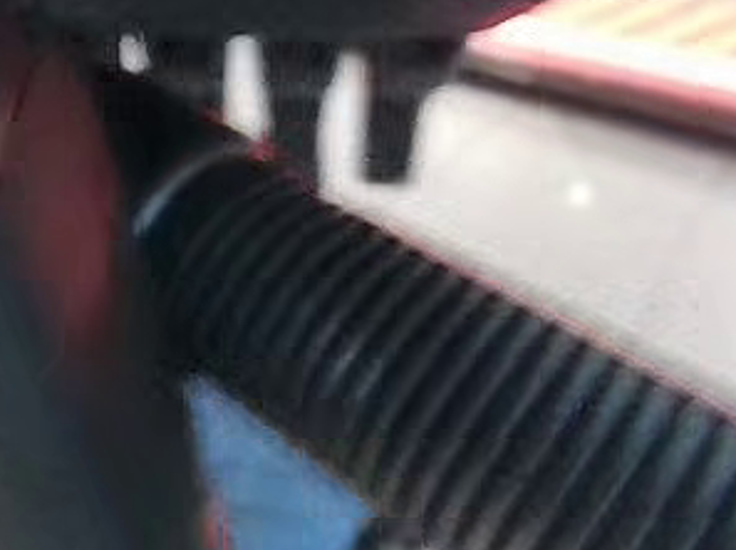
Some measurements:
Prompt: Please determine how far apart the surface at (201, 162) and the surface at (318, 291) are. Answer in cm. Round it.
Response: 2 cm

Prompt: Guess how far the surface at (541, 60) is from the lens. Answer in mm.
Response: 900 mm

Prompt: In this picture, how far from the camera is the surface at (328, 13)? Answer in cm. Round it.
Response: 7 cm

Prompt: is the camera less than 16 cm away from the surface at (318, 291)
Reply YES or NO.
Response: YES

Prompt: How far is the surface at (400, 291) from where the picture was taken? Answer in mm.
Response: 65 mm

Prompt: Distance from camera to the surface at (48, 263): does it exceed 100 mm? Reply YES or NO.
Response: NO

